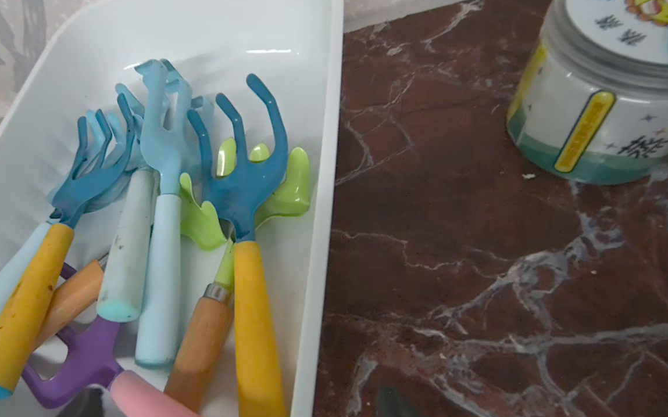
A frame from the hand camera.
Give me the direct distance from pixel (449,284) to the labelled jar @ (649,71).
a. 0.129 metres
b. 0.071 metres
a
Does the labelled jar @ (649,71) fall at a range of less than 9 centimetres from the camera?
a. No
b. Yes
a
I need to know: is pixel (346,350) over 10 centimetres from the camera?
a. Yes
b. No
a
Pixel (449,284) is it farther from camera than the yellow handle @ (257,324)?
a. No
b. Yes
b
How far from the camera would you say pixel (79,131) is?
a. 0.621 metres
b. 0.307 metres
b
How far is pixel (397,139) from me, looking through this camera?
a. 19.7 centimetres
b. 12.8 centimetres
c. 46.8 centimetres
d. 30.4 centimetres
d
